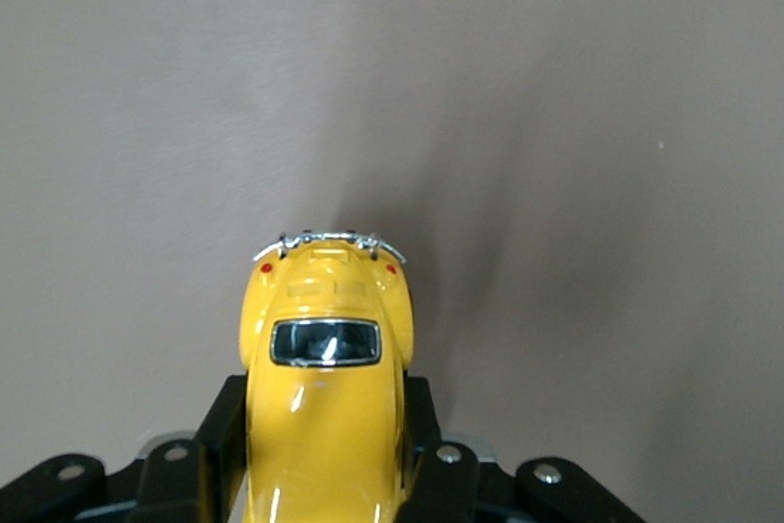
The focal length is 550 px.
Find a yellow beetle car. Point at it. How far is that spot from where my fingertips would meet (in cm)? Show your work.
Where the fingertips would meet: pixel (326, 407), depth: about 16.4 cm
Yellow beetle car: pixel (325, 324), depth: about 13.1 cm
Ahead = object depth - fingertip depth = 13.1 - 16.4 = -3.3 cm
Right of the fingertips: about 0.2 cm
Down from the fingertips: about -3.2 cm
Distance = sqrt(ahead^2 + right^2 + down^2) = sqrt((-3.3)^2 + 0.2^2 + (-3.2)^2) = 4.6 cm
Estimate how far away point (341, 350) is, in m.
0.129
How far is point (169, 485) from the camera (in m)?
0.101
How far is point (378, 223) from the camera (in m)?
0.209
